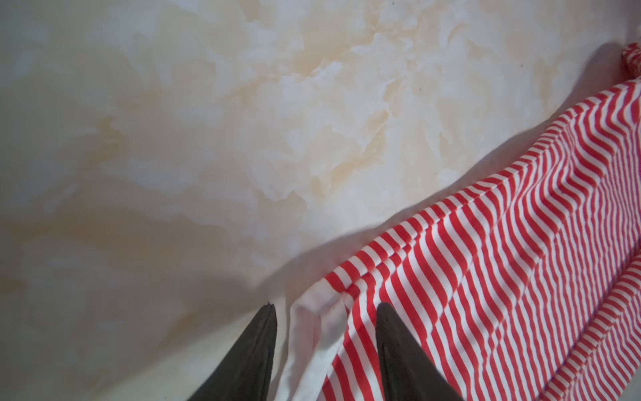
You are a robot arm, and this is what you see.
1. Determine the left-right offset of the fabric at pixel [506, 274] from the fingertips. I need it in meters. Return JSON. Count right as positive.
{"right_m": 0.130}
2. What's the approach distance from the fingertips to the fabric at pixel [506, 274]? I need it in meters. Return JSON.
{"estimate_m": 0.054}
